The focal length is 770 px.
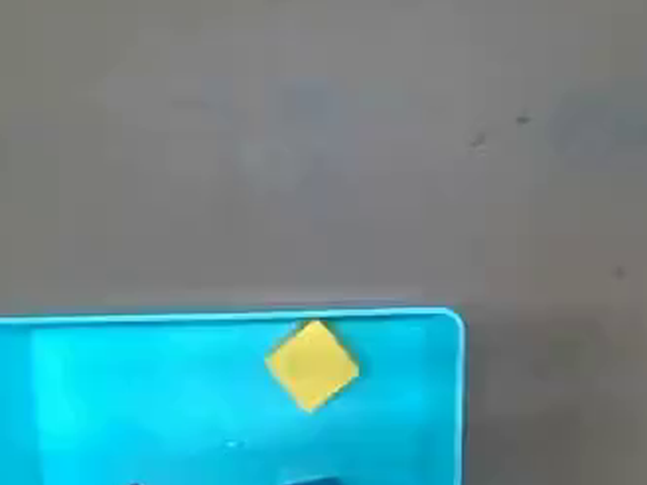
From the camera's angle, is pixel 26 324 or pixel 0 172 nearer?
pixel 26 324

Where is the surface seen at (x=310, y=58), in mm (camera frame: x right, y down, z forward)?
(-9, -133, 569)

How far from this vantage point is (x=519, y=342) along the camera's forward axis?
576mm

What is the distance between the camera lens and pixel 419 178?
0.57 meters

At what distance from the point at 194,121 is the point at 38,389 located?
23.6 cm

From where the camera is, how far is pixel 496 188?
57.2 centimetres

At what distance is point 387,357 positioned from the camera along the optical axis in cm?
57.6

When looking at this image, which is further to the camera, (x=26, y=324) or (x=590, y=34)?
(x=590, y=34)

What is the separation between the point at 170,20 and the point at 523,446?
41.5 centimetres

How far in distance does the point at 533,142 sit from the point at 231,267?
0.24 metres

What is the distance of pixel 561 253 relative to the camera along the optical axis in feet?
1.88

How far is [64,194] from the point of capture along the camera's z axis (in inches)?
22.56

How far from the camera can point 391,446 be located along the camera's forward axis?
57.9 centimetres

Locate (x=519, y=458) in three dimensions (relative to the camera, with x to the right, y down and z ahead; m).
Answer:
(0.153, 0.169, 0.580)

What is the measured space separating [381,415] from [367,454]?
0.108 feet

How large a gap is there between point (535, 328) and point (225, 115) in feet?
0.92

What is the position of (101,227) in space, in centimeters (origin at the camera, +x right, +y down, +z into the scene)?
(-16.5, -1.0, 57.4)

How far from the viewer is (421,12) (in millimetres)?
567

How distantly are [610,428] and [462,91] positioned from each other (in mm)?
282

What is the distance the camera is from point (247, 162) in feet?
1.88
